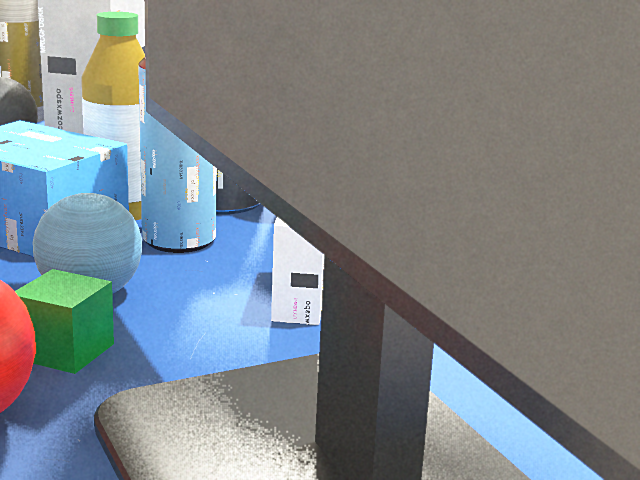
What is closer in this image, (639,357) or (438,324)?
(639,357)

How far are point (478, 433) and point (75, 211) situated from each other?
275 mm

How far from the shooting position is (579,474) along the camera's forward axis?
1.602ft

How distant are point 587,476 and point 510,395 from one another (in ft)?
0.63

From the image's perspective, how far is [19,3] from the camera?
0.99m

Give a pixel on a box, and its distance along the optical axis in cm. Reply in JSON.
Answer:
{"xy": [52, 175], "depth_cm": 68.3}

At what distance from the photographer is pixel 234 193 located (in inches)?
31.34

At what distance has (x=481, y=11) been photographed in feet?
1.01

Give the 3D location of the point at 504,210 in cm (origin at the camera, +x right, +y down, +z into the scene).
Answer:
(5.6, -0.9, 30.9)

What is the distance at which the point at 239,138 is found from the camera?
499mm

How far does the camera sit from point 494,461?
47.7 cm

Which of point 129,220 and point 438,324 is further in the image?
point 129,220

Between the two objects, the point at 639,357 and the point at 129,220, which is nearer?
the point at 639,357

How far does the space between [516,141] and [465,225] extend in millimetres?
40

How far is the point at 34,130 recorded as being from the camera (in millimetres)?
766

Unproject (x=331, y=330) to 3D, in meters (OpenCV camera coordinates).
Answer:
(0.005, 0.040, 0.455)

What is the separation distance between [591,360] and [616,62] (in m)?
0.08

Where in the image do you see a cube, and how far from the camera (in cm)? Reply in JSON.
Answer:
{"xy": [69, 318], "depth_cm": 54.6}

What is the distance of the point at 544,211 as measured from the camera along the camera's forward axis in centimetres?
29.2
